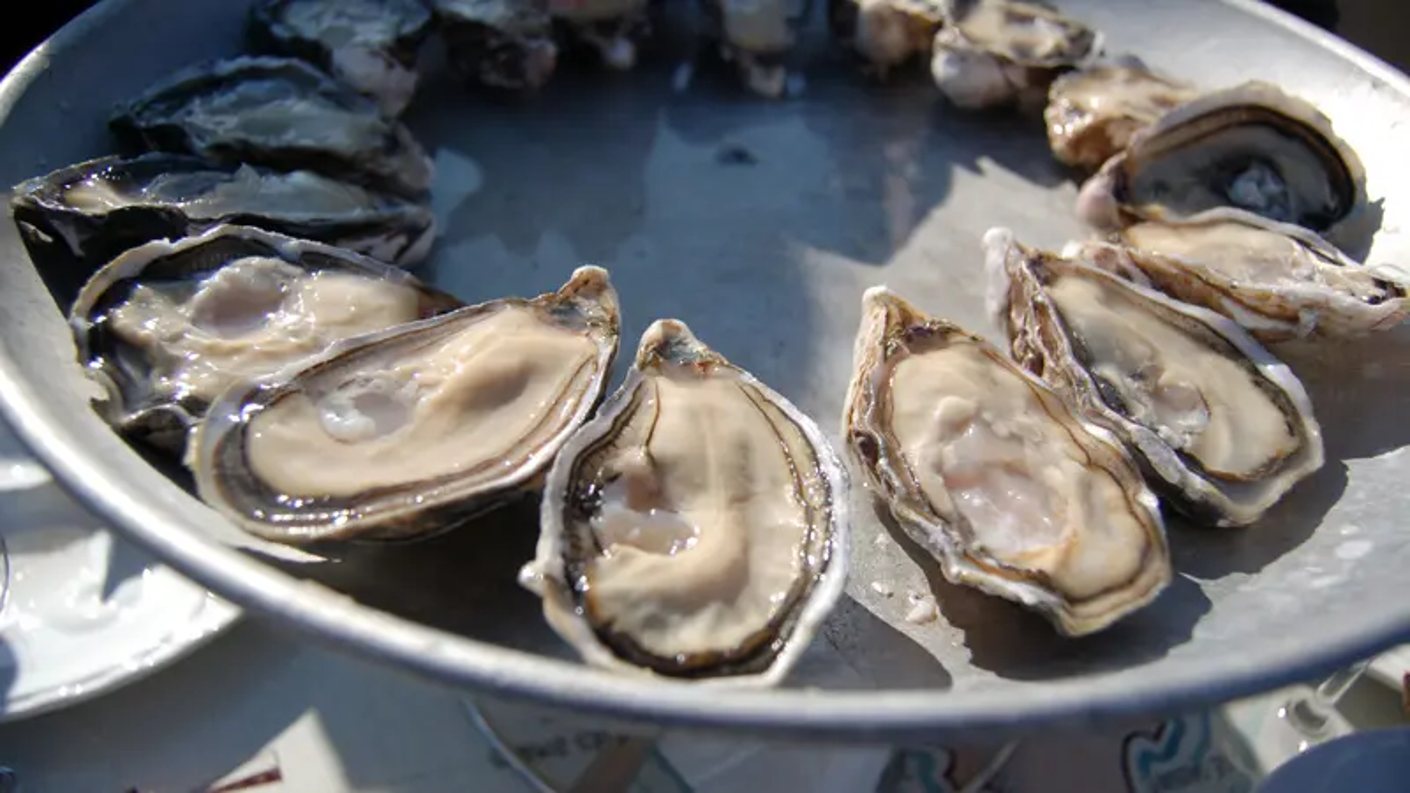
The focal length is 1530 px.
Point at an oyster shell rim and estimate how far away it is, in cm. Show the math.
Location: (423, 508)
Edges: (208, 504), (614, 360)
Size in pixels = √((614 - 208)² + (504 - 360)²) = 431 px
Real size ≈ 8.3 cm
Distance from the camera = focal length × real size / size in pixels = 1530 × 8.3 / 431 = 29.5 cm
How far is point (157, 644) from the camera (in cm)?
38.4
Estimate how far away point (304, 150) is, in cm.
38.6
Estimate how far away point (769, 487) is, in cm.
31.1
